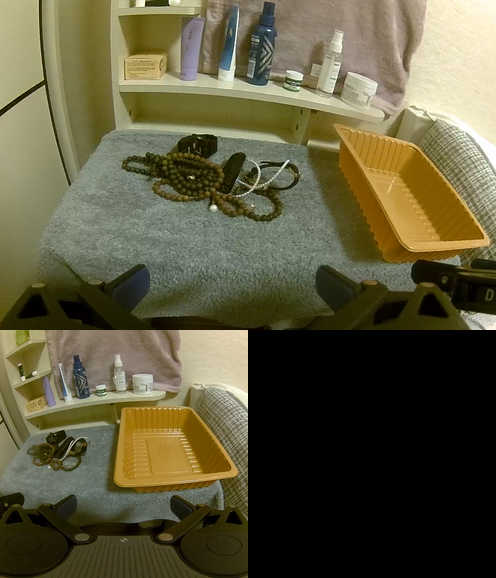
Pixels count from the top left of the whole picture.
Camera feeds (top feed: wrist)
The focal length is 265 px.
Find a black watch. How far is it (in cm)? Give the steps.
Location: (197, 145)
Edges: (177, 146), (218, 146)
Apparent size = 218 − 177 = 41 px
Physical size ≈ 6.3 cm
Distance from the camera = focal length × physical size ÷ apparent size = 265 × 6.3 ÷ 41 = 40.7 cm
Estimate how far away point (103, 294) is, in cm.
7.9
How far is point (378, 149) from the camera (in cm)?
42.8
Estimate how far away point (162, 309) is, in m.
0.224
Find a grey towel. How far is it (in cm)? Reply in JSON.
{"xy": [187, 248], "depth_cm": 27.1}
